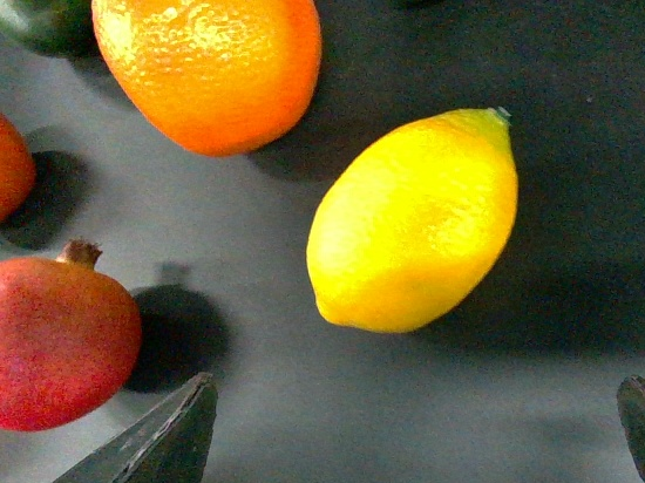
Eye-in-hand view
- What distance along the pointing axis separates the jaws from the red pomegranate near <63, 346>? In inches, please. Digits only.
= 3.0
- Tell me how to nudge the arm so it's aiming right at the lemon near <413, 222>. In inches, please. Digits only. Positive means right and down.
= +0.1, -0.6
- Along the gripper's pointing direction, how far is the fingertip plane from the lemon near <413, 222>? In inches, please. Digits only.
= 2.2
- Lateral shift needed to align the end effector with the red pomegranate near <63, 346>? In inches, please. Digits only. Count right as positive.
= -5.3
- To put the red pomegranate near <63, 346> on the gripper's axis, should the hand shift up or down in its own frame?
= down
